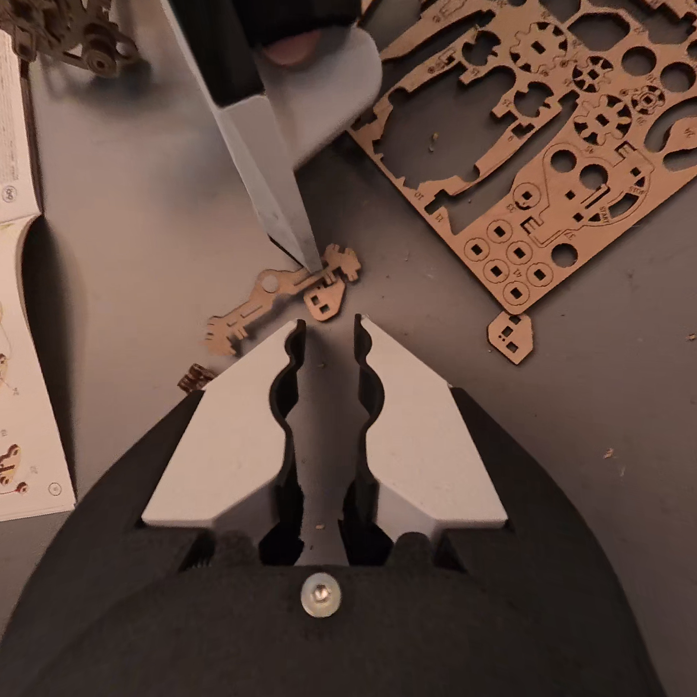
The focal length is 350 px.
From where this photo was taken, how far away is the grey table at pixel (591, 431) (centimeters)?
Around 14.5 centimeters
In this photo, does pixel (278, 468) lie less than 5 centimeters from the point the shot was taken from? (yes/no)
No
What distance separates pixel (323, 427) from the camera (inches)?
Around 6.0 inches
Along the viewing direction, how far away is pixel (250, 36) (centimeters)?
Around 10.0 centimeters
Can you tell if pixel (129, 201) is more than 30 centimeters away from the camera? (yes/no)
No
